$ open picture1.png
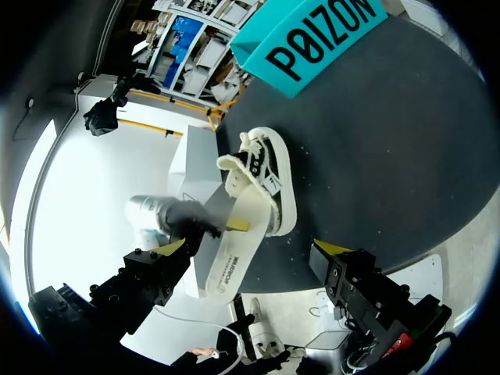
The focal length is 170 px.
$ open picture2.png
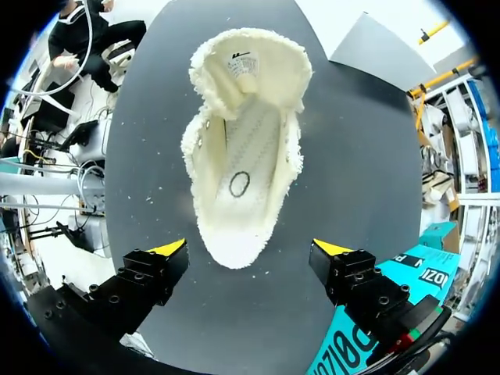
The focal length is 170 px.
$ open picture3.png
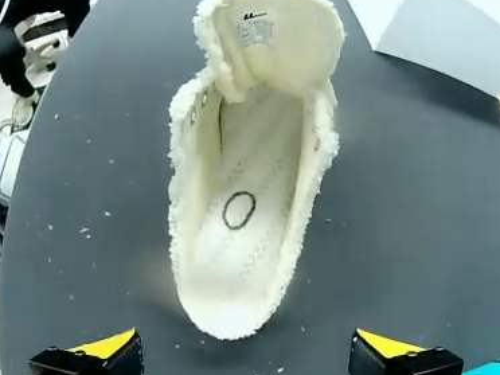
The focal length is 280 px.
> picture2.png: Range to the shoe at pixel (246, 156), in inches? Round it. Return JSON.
{"estimate_in": 8}
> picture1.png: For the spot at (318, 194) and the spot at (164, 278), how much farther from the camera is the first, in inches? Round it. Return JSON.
{"estimate_in": 8}
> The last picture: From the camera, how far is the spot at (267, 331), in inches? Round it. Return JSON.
{"estimate_in": 8}
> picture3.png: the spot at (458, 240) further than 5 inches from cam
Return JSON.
{"estimate": true}
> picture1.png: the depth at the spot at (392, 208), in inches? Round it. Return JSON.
{"estimate_in": 7}
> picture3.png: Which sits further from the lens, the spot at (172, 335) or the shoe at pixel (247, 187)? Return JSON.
{"estimate": "shoe at pixel (247, 187)"}
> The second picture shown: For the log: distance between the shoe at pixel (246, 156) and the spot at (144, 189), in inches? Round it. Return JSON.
{"estimate_in": 6}
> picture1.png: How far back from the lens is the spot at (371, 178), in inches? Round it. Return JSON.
{"estimate_in": 8}
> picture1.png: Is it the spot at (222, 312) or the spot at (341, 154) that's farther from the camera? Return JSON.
{"estimate": "spot at (222, 312)"}
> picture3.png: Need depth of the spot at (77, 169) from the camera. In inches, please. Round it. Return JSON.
{"estimate_in": 9}
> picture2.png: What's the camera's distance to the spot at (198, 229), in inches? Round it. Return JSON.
{"estimate_in": 8}
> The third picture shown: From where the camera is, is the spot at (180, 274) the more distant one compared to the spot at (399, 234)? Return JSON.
{"estimate": false}
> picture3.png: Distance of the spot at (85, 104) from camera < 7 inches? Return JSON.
{"estimate": false}
